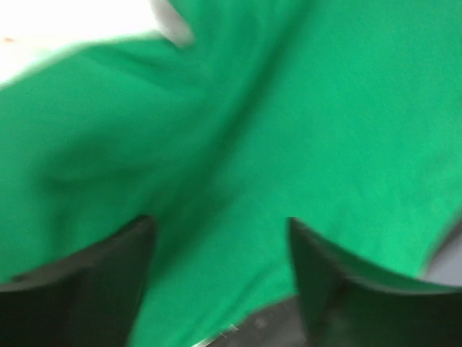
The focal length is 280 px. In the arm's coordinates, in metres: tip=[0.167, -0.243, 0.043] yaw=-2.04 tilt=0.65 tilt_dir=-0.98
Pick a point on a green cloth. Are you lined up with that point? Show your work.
Green cloth: at (313, 111)
Where the gripper would land if lowered straight down: (203, 199)
Gap right in the image ≈ 0.076 m
Gap up in the image ≈ 0.054 m
Image right, in the arm's axes = (cos(yaw), sin(yaw)) = (cos(-2.04), sin(-2.04)) = (-0.452, -0.892)
Image up, in the arm's axes = (-sin(yaw), cos(yaw)) = (0.892, -0.452)
Move = gap right × image right + gap up × image up = 0.076 × (-0.452, -0.892) + 0.054 × (0.892, -0.452) = (0.014, -0.092) m
New position = tip + move = (0.167, -0.243) + (0.014, -0.092) = (0.181, -0.335) m
Distance to move = √(0.014² + (-0.092)²) = 0.093 m
Lined up (within 0.02 m)? 0.093 ≥ 0.02, so no
